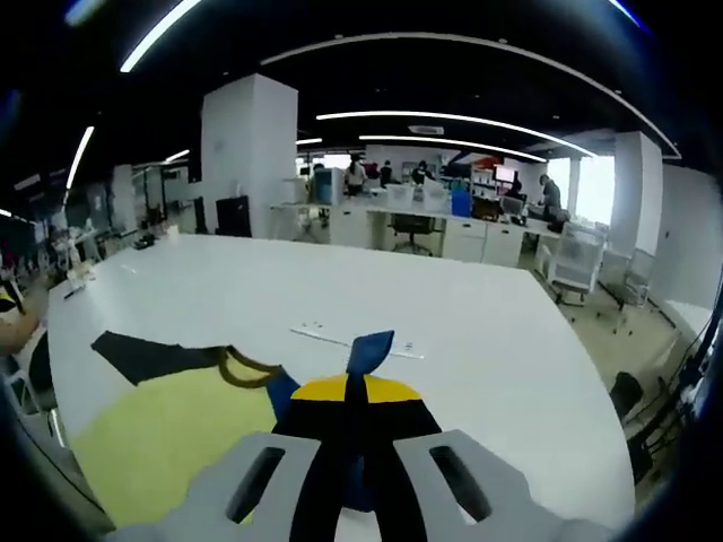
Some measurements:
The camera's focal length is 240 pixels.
Camera-to-table at (486, 373) range, in meters?
0.372
How far is the collar at (251, 368) to the table at (486, 373), in meters?
0.436
Which lies at a shorter distance from the camera: the blue sleeve at (368, 350) or the collar at (251, 368)?
blue sleeve
Please report the distance between the lens and the surface at (254, 193). Measure in meters.
2.600
please estimate depth for the surface at (486, 299)
Measure in meters.
0.633
